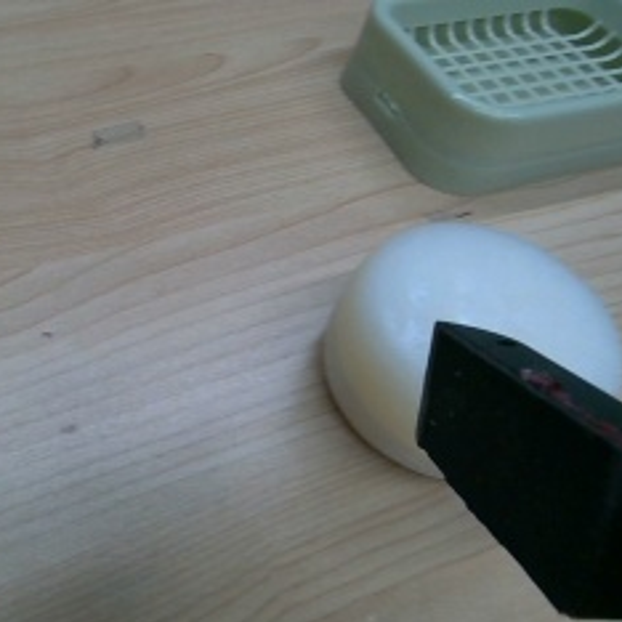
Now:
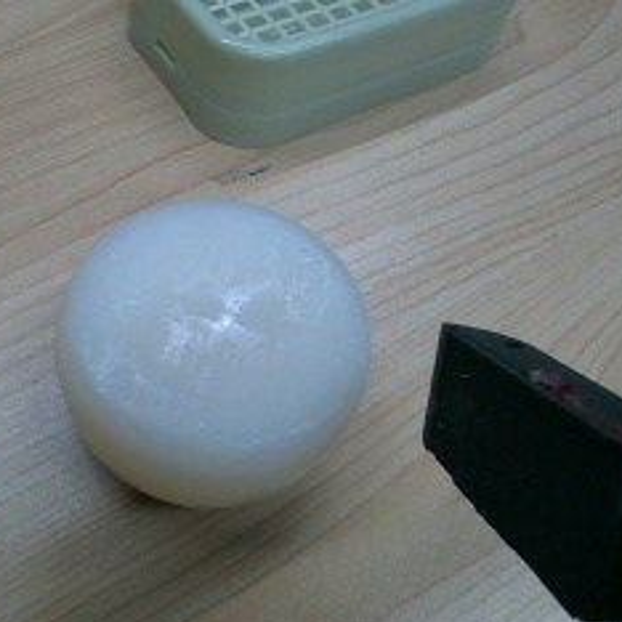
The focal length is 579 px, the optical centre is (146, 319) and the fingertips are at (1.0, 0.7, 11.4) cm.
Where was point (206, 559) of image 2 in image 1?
[442, 524]
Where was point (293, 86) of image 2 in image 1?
[508, 146]
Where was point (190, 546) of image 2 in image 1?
[427, 510]
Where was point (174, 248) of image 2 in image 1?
[454, 257]
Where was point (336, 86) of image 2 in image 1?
[541, 150]
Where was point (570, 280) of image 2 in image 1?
out of view
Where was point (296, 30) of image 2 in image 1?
[521, 97]
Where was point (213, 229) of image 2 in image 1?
[485, 247]
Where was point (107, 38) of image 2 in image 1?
[323, 85]
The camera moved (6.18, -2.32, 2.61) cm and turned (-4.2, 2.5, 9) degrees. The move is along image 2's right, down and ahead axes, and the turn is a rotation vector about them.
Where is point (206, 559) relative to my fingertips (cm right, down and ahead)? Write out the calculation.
Same point in image 1: (442, 524)
Lens distortion: small
Corrected for the turn = (442, 524) rotated by (4.2, -2.5, -9) degrees = (429, 429)
Parallax in x = 429 − 206 = 223 px
Pixels from centre = 429 − 146 = 283 px
Depth = (focal length × move right − pixels from centre × move ahead) / parallax = (579 × 6.18 − 283 × 2.61) / 223 = (3578.22 − 738.63) / 223 = 2839.59 / 223 = 12.7 cm
Right of the camera = (x − centre x) × depth / focal length = (206 − 146) × 12.7 / 579 = 1.3 cm
Down from the camera = (y − centre y) × depth / focal length = (559 − 319) × 12.7 / 579 = 5.3 cm
From the fingertips = (right, down, depth) − fingertips = (1.3, 5.3, 12.7) − (1.0, 0.7, 11.4) = (0.3, 4.6, 1.3) cm
Would the fingertips close on that exact spot? no
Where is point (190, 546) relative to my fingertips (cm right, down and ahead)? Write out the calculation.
Same point in image 1: (427, 510)
Lens distortion: small
Corrected for the turn = (427, 510) rotated by (4.2, -2.5, -9) degrees = (414, 419)
Parallax in x = 414 − 190 = 224 px
Pixels from centre = 414 − 146 = 268 px
Depth = (focal length × move right − pixels from centre × move ahead) / parallax = (579 × 6.18 − 268 × 2.61) / 224 = (3578.22 − 699.48) / 224 = 2878.74 / 224 = 12.9 cm
Right of the camera = (x − centre x) × depth / focal length = (190 − 146) × 12.9 / 579 = 1.0 cm
Down from the camera = (y − centre y) × depth / focal length = (546 − 319) × 12.9 / 579 = 5.1 cm
From the fingertips = (right, down, depth) − fingertips = (1.0, 5.1, 12.9) − (1.0, 0.7, 11.4) = (0.0, 4.4, 1.5) cm
Would the fingertips close on that exact spot? no
